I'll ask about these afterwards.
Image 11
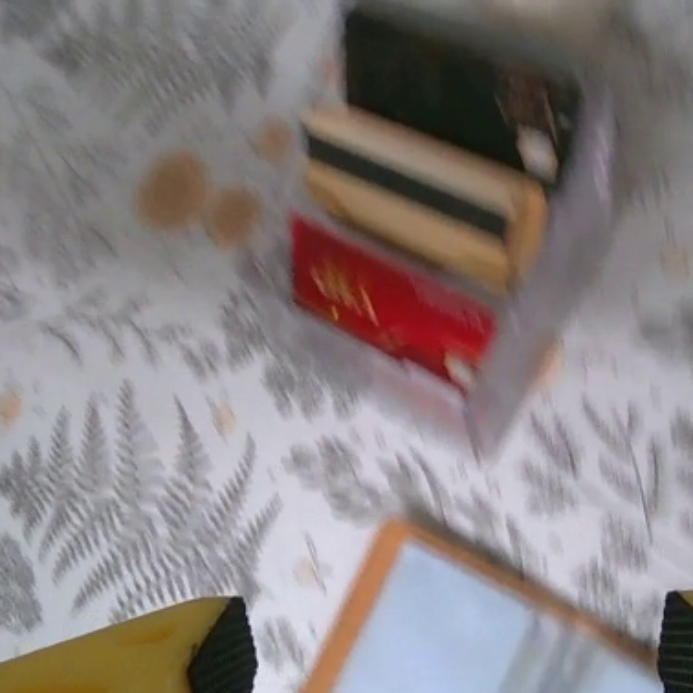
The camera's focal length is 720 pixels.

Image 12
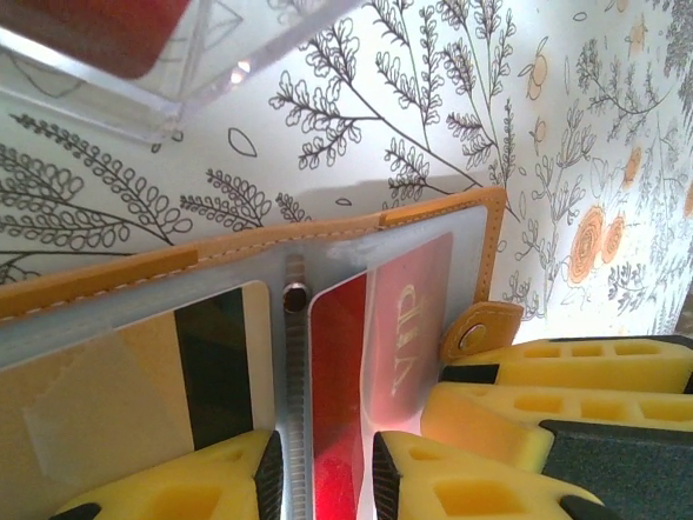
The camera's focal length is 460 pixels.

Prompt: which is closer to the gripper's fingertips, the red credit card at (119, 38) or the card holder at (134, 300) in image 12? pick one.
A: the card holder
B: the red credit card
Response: A: the card holder

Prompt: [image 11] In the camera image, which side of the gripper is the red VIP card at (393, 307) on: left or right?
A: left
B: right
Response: A: left

